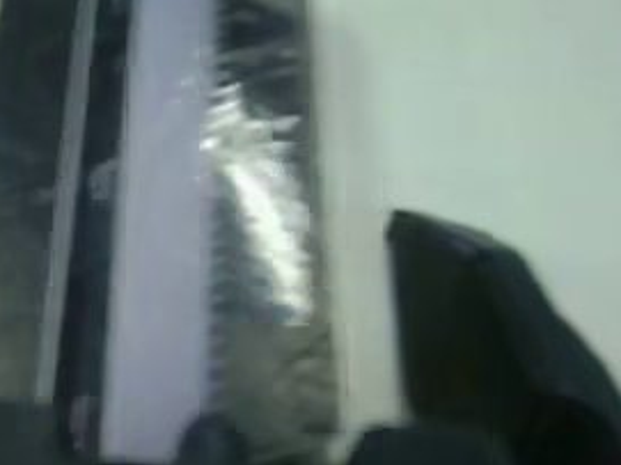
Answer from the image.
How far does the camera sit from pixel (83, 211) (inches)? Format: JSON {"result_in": 3}
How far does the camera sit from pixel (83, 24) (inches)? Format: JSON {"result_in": 4}
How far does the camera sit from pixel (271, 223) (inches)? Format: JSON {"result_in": 4}
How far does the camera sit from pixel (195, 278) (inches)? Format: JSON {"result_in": 3}
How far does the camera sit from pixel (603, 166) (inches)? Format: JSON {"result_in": 5}
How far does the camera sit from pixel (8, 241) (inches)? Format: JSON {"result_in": 3}
